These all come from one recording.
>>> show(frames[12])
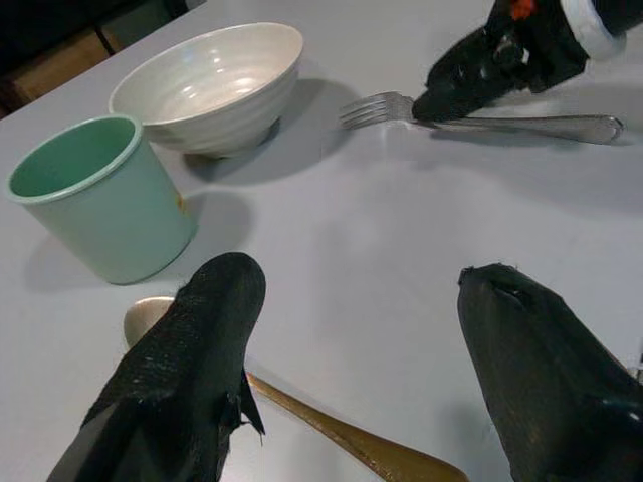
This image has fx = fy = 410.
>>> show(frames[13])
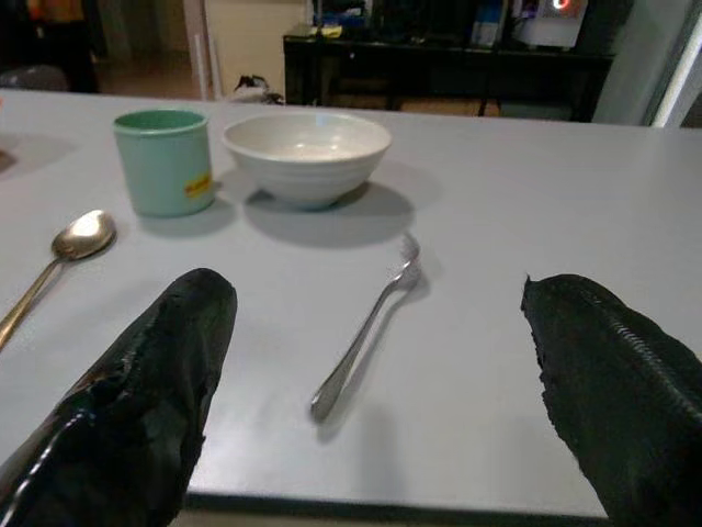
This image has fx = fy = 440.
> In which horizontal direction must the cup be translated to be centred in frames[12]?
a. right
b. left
a.
